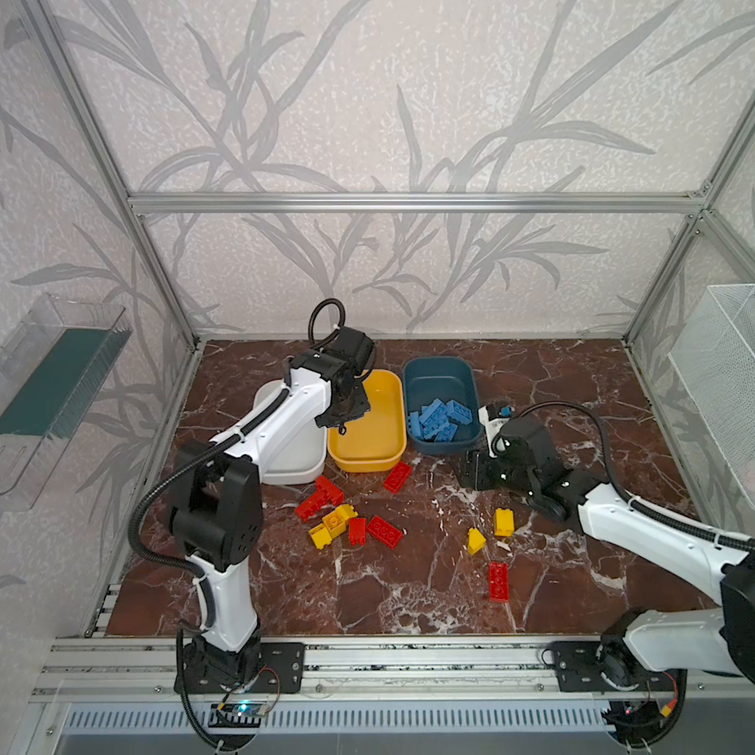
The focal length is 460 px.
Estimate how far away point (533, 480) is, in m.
0.657
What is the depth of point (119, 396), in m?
0.975
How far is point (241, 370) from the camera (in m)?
1.168
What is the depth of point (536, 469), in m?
0.656
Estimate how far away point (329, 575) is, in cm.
84.8
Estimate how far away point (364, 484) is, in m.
0.966
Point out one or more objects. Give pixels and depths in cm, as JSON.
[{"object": "red lego brick near yellow container", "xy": [402, 471], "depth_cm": 96.1}, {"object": "red lego brick long", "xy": [308, 508], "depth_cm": 90.3}, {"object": "red lego brick", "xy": [326, 493], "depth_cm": 91.9}, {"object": "red long lego brick", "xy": [379, 527], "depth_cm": 88.9}, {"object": "small red lego brick", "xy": [358, 530], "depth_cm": 87.6}, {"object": "blue lego brick near container", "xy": [453, 409], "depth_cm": 101.6}]
